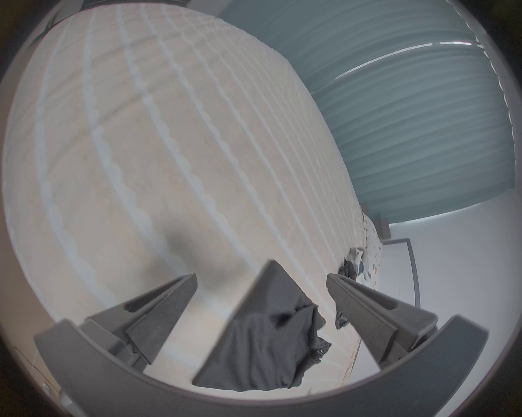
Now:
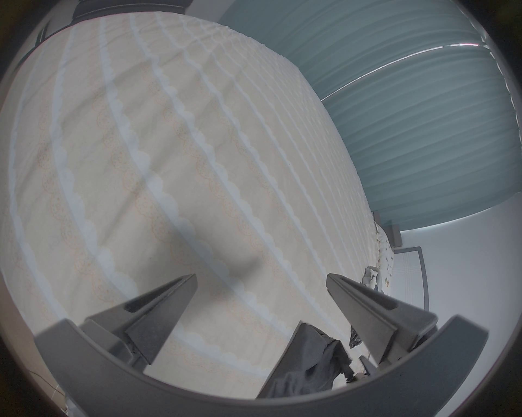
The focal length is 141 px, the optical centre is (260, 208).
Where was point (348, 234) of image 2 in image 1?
[329, 203]
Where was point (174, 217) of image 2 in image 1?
[155, 117]
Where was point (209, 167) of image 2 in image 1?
[189, 97]
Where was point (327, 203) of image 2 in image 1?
[304, 163]
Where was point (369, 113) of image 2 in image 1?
[358, 105]
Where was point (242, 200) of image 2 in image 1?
[213, 123]
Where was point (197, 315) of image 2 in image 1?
[150, 194]
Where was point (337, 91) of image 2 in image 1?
[328, 84]
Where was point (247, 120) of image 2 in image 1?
[227, 79]
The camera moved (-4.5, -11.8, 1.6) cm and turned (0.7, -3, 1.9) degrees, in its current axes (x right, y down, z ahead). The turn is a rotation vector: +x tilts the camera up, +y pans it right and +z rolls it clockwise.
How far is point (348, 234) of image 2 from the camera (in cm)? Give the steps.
In image 1: (329, 203)
Lens distortion: too large to triangulate
Estimated depth ≈ 46.0 cm
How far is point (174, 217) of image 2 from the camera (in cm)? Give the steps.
In image 1: (155, 117)
Lens distortion: too large to triangulate
Estimated depth ≈ 12.6 cm
